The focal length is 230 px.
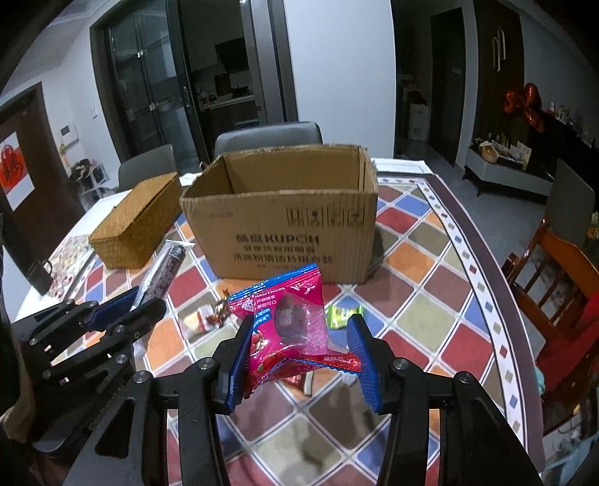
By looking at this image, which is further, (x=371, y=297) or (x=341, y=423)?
(x=371, y=297)

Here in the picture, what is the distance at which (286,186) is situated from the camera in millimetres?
373

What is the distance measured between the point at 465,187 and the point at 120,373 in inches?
103.42

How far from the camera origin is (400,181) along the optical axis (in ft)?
1.719

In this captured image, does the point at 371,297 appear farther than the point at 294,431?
Yes

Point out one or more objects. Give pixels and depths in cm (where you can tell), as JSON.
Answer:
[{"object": "wooden chair", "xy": [566, 256]}, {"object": "pink snack packet", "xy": [290, 322], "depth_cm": 11.2}, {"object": "bar", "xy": [165, 269], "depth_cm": 15.9}, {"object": "box", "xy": [281, 221], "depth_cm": 24.8}]

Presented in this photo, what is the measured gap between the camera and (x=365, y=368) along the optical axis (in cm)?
7.8

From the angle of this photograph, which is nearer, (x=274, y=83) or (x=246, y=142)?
(x=246, y=142)

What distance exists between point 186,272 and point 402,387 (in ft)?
1.288

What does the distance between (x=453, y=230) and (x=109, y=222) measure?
723mm

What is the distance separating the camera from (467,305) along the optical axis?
0.877 feet

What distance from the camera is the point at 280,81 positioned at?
3.513 feet

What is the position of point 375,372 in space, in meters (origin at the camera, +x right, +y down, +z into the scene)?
(0.025, 0.039, 0.069)

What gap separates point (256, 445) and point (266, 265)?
0.749 ft

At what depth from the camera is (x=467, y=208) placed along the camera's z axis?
5.292 ft

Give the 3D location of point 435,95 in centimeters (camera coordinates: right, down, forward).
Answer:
(184.4, -226.3, 221.7)

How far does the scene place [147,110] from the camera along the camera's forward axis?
120.6 centimetres

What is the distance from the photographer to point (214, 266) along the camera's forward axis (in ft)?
1.079
